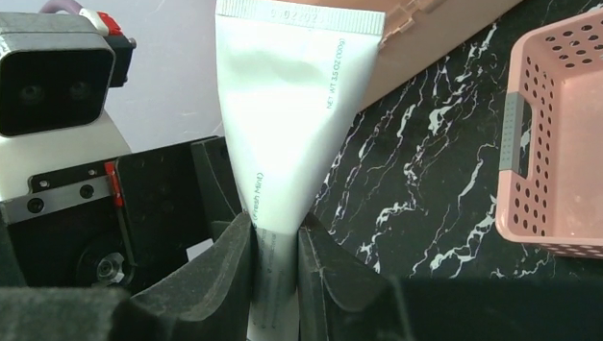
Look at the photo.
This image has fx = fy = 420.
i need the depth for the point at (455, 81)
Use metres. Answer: 0.568 metres
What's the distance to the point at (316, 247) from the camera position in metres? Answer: 0.105 metres
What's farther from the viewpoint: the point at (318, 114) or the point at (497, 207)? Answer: the point at (497, 207)
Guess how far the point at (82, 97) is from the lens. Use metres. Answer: 0.170 metres
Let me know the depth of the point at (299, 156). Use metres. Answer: 0.123 metres
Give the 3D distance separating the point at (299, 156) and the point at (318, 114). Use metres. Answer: 0.013 metres
